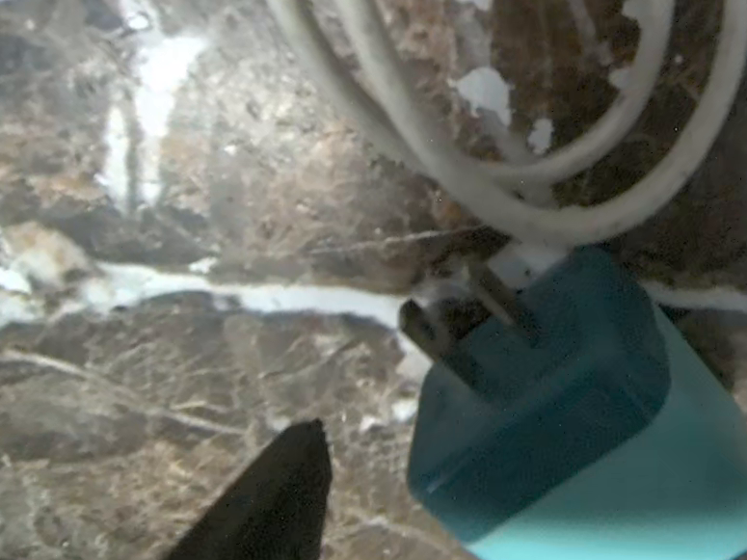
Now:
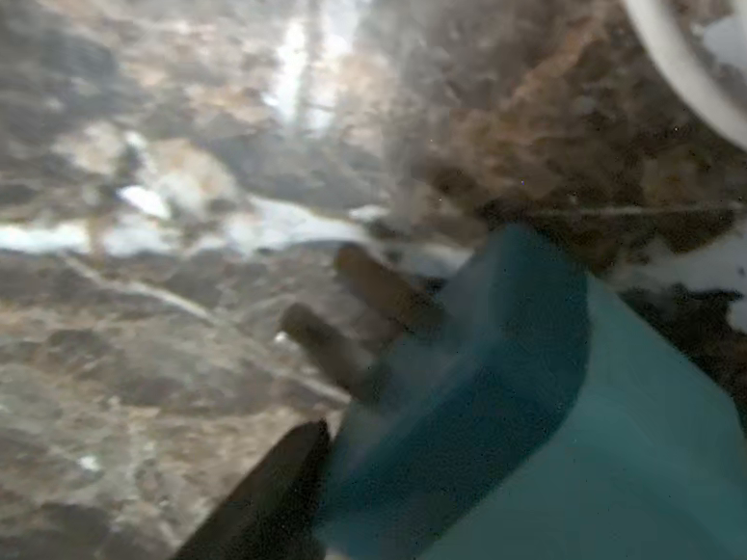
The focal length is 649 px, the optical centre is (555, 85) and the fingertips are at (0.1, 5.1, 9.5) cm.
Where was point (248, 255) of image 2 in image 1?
[106, 314]
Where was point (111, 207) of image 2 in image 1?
out of view
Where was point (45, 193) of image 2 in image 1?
out of view
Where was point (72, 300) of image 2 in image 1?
out of view
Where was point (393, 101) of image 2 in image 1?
[210, 169]
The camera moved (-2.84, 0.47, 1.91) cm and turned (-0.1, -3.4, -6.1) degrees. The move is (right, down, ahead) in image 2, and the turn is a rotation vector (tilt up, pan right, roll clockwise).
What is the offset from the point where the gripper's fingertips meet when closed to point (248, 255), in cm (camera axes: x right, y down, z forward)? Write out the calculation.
Same point in image 1: (106, 314)
Lens distortion: small
Without the rotation = (106, 314) rotated by (0.1, 3.4, 6.1) degrees = (140, 259)
Shift in x = 140 - 248 = -108 px
Pixels from centre = 140 - 555 = -415 px
Depth = (focal length × move right - pixels from centre × move ahead) / shift = (649 × (-2.84) - (-415) × 1.91) / (-108) = (-1843.16 - (-792.65)) / (-108) = -1050.51 / (-108) = 9.7 cm
Right of the camera = (x - centre x) × depth / focal length = (248 - 555) × 9.7 / 649 = -4.6 cm
Down from the camera = (y - centre y) × depth / focal length = (255 - 85) × 9.7 / 649 = 2.5 cm
From the fingertips = (right, down, depth) - fingertips = (-4.6, 2.5, 9.7) - (0.1, 5.1, 9.5) = (-4.7, -2.6, 0.2) cm
Between the fingers? no
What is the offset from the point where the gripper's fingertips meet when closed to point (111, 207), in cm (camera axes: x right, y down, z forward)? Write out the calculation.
Same point in image 1: out of view, so can't triangulate
Depth by eye ≈ 9.8 cm
Right of the camera = (x - centre x) × depth / focal length = (111 - 555) × 9.8 / 649 = -6.7 cm
Down from the camera = (y - centre y) × depth / focal length = (207 - 85) × 9.8 / 649 = 1.8 cm
From the fingertips = (right, down, depth) - fingertips = (-6.7, 1.8, 9.8) - (0.1, 5.1, 9.5) = (-6.8, -3.3, 0.3) cm
Between the fingers? no
